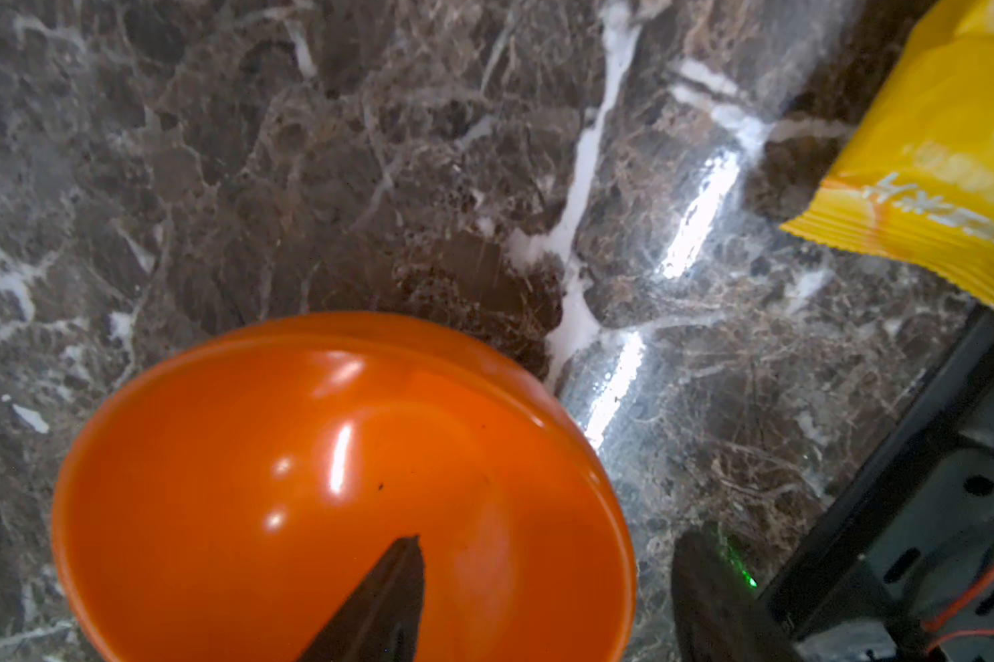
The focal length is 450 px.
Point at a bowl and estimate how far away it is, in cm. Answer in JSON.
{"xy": [325, 434], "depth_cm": 12.5}
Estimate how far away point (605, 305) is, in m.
0.128
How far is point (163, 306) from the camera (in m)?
0.127
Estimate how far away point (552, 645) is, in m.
0.111
